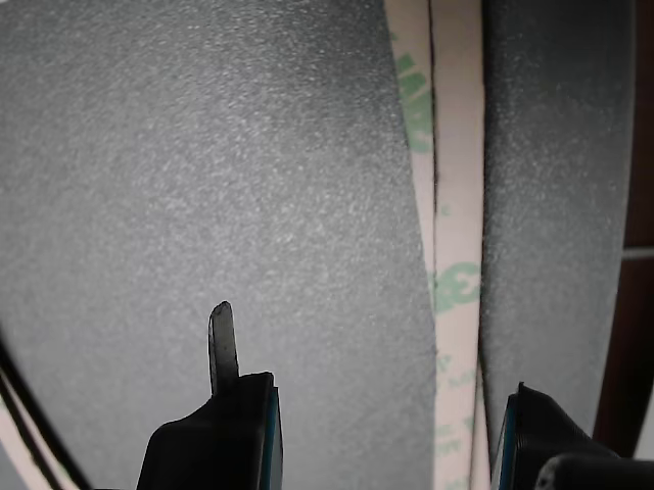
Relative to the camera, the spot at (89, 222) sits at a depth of 0.184 metres.
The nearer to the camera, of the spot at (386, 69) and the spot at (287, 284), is the spot at (386, 69).
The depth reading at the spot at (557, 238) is 0.179 metres.
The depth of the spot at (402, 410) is 0.215 metres.
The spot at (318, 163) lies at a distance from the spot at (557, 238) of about 0.066 metres.
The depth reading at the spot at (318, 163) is 0.172 metres.
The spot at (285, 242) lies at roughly 0.185 metres from the camera.
